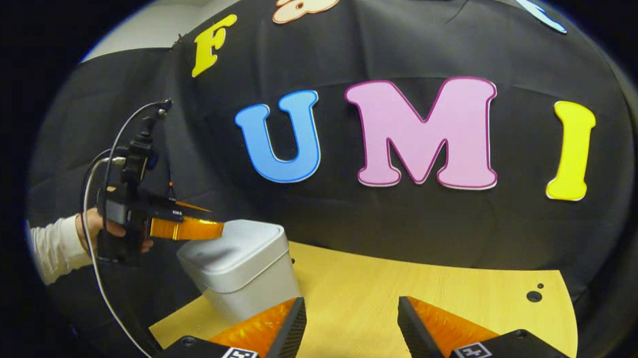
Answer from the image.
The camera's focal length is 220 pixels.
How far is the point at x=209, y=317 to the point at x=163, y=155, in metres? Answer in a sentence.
The distance from the point at x=209, y=317 to the point at x=163, y=155 is 0.73 metres.
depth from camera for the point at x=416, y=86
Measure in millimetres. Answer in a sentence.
In this image, the depth of the point at x=416, y=86 is roughly 421 millimetres.
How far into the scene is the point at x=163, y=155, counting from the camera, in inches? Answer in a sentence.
The estimated depth of the point at x=163, y=155 from the camera is 29 inches.
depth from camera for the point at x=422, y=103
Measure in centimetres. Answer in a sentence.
In camera coordinates, the point at x=422, y=103 has a depth of 43 centimetres.
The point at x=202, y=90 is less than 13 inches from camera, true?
no
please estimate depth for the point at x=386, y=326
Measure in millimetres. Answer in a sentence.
Seen from the camera, the point at x=386, y=326 lies at a depth of 387 millimetres.
